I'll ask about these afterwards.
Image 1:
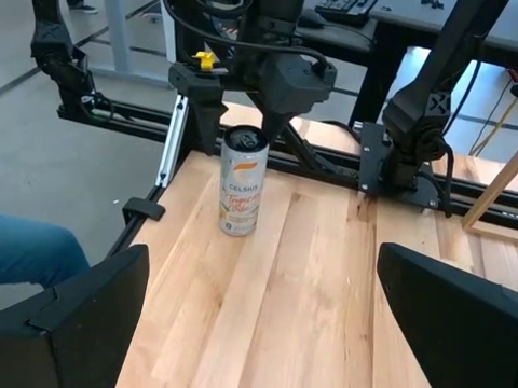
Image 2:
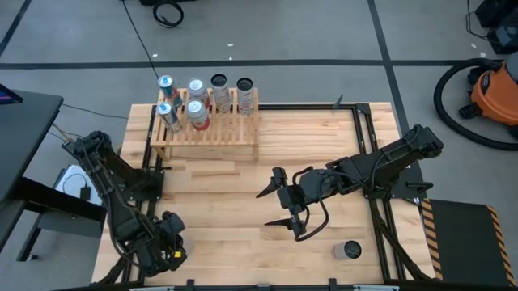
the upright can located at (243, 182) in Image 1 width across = 56 mm.
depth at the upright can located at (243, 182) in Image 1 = 430 mm.
